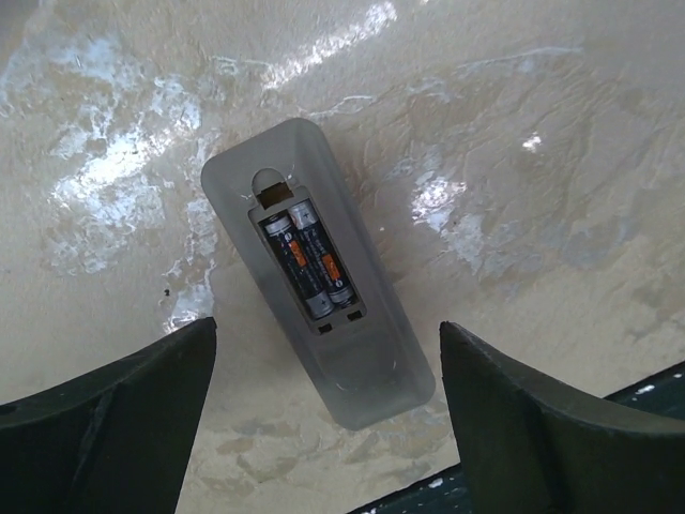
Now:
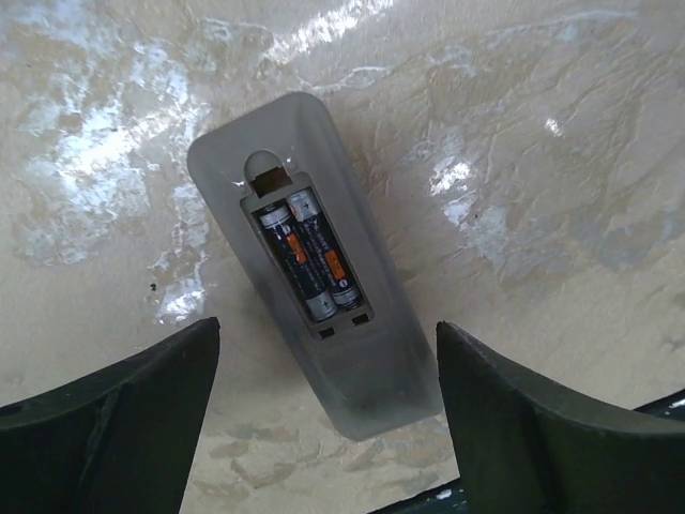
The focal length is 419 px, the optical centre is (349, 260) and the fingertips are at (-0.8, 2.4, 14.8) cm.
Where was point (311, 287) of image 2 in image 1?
[311, 288]
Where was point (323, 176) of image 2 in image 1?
[320, 189]
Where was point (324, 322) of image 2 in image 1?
[322, 319]
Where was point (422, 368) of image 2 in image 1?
[411, 360]
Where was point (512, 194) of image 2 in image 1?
[485, 203]
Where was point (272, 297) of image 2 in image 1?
[275, 298]
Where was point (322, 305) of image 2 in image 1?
[321, 304]
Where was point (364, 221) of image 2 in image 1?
[356, 228]
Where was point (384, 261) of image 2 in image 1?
[376, 265]
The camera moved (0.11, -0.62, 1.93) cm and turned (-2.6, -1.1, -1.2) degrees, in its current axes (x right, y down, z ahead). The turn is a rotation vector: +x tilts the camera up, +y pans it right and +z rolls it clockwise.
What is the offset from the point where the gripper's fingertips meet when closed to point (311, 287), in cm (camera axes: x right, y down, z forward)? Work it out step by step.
Match in image 1: (311, 288)
Lens distortion: small
Without the rotation = (311, 288) rotated by (2.6, 1.1, 1.2) degrees = (319, 268)
Shift in y = 268 − 287 = -19 px
Pixels from centre = 268 − 260 = 8 px
Depth = (focal length × move down − pixels from centre × move ahead) / shift = (419 × (-0.62) − 8 × 1.93) / (-19) = (-259.78 − 15.44) / (-19) = -275.22 / (-19) = 14.5 cm
Right of the camera = (x − centre x) × depth / focal length = (311 − 349) × 14.5 / 419 = -1.3 cm
Down from the camera = (y − centre y) × depth / focal length = (287 − 260) × 14.5 / 419 = 0.9 cm
Offset = (right, down, depth) − fingertips = (-1.3, 0.9, 14.5) − (-0.8, 2.4, 14.8) = (-0.5, -1.5, -0.3) cm
Would closing now pinch that exact spot? maybe
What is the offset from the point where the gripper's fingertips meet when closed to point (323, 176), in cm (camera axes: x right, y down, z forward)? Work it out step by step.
Match in image 1: (320, 189)
Lens distortion: small
Without the rotation = (320, 189) rotated by (2.6, 1.1, 1.2) degrees = (330, 169)
Shift in x = 330 − 323 = 7 px, too small to triangulate
Estimated depth ≈ 13.3 cm
Right of the camera = (x − centre x) × depth / focal length = (323 − 349) × 13.3 / 419 = -0.8 cm
Down from the camera = (y − centre y) × depth / focal length = (176 − 260) × 13.3 / 419 = -2.7 cm
Offset = (right, down, depth) − fingertips = (-0.8, -2.7, 13.3) − (-0.8, 2.4, 14.8) = (0.0, -5.1, -1.5) cm
Would closing now pinch that exact spot? no
